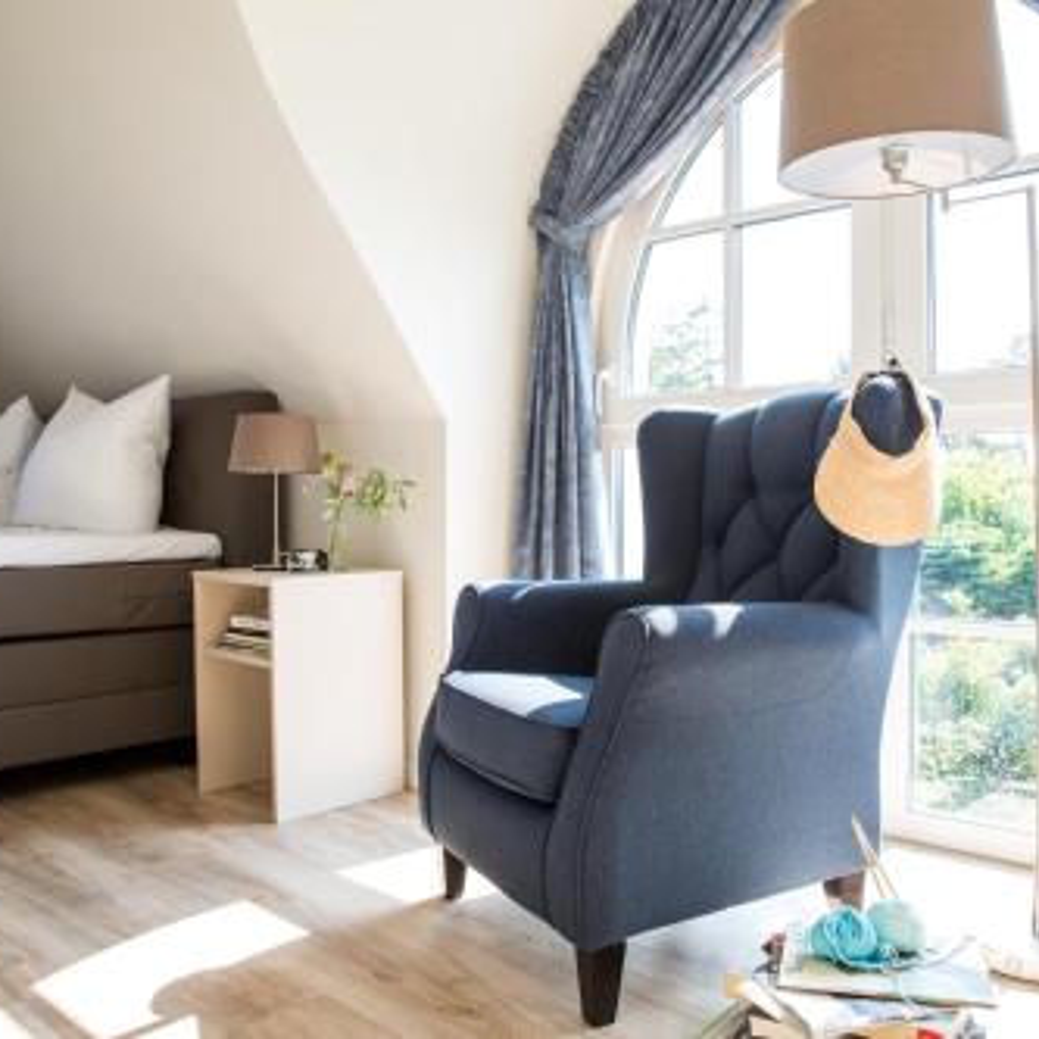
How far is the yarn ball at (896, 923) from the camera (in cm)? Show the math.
Edge pixels: (884, 897), (914, 956)
True size ≈ 7.2 cm
Apparent size = √((914 - 884)² + (956 - 897)²) = 66 px
Focal length ≈ 1120 px
Distance from the camera = focal length · true size / apparent size = 1120 · 7.2 / 66 = 122.2 cm
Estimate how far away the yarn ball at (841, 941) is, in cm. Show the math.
Edge pixels: (805, 947), (886, 947)
True size ≈ 8.7 cm
Apparent size = 886 - 805 = 81 px
Distance from the camera = focal length · true size / apparent size = 1120 · 8.7 / 81 = 120.3 cm
